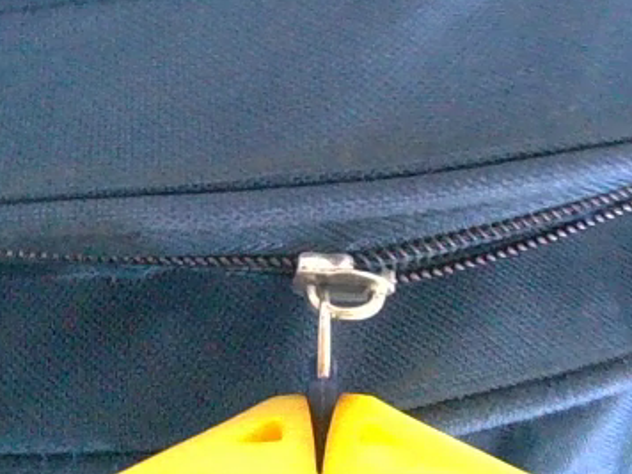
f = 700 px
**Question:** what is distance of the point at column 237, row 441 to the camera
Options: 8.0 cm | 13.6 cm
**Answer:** 8.0 cm

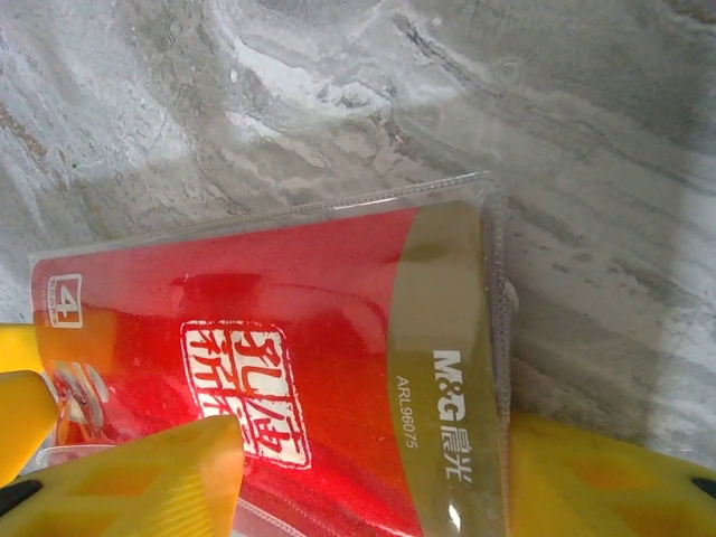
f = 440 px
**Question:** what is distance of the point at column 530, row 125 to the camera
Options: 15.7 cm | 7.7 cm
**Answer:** 7.7 cm

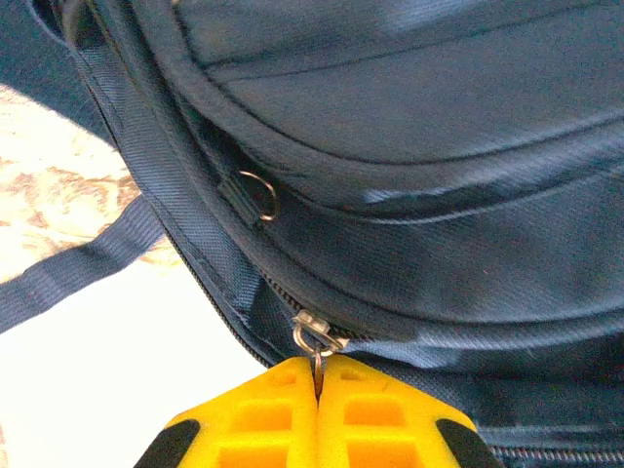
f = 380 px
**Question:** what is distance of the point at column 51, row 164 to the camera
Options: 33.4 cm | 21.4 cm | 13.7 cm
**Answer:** 21.4 cm

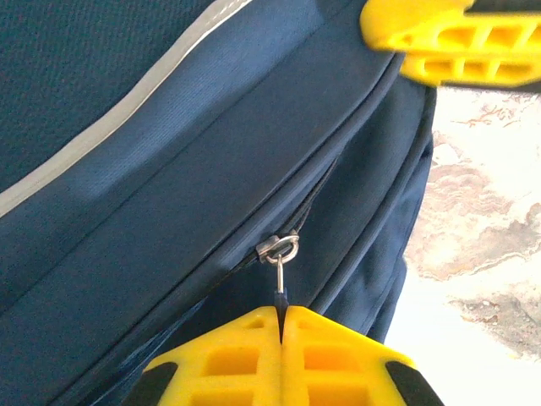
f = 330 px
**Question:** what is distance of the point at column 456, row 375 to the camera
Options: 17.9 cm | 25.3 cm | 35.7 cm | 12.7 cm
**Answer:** 25.3 cm

